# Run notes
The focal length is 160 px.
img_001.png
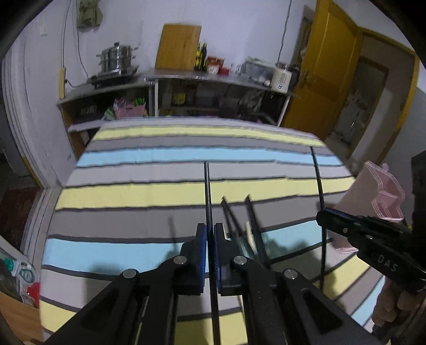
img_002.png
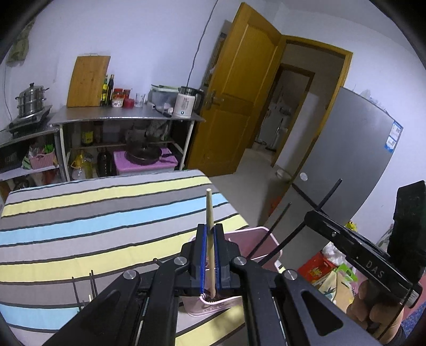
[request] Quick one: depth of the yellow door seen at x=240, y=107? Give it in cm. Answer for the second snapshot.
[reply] 152.5 centimetres.
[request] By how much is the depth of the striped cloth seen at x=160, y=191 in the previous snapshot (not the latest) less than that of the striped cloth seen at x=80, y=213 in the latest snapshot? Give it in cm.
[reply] 5.7 centimetres.
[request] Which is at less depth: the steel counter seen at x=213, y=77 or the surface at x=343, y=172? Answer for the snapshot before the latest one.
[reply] The surface at x=343, y=172.
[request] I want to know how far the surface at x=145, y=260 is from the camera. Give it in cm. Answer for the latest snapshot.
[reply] 29.5 centimetres.
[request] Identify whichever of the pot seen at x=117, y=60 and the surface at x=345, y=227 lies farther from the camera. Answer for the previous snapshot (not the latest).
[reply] The pot seen at x=117, y=60.
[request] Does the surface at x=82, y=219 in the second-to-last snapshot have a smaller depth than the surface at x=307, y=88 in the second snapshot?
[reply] Yes.
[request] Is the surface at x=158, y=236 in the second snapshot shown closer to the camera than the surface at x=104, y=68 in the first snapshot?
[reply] Yes.
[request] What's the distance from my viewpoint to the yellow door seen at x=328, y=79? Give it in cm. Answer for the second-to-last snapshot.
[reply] 103.2 centimetres.
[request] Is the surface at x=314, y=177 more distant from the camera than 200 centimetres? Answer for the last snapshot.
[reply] No.
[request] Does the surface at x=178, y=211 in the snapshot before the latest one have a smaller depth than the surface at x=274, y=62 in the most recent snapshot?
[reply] Yes.
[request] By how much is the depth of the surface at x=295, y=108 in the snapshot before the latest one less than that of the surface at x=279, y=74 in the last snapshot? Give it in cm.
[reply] 126.7 centimetres.
